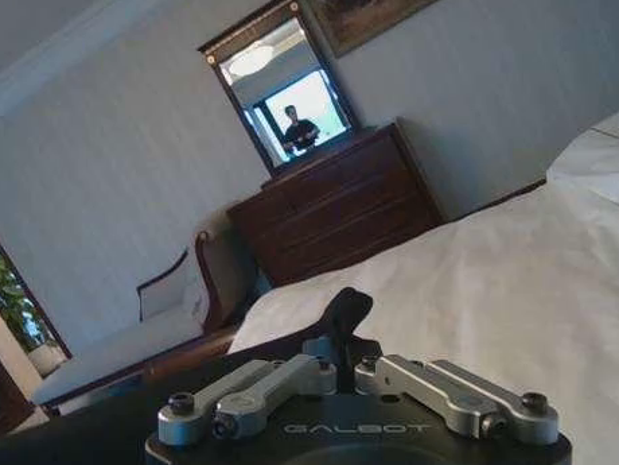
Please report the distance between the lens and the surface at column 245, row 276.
roughly 3553 mm

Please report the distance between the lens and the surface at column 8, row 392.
roughly 4738 mm

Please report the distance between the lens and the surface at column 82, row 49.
roughly 3677 mm

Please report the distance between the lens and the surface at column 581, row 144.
roughly 1400 mm

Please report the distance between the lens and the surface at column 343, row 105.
roughly 3403 mm

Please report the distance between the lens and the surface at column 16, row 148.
roughly 3999 mm

